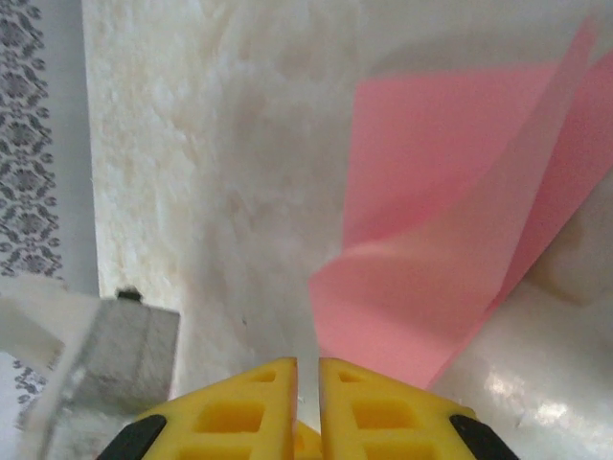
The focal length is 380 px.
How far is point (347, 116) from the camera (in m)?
0.145
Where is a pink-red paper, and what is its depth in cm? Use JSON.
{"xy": [473, 163], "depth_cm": 10.9}
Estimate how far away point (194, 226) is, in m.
0.262
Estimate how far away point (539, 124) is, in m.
0.095
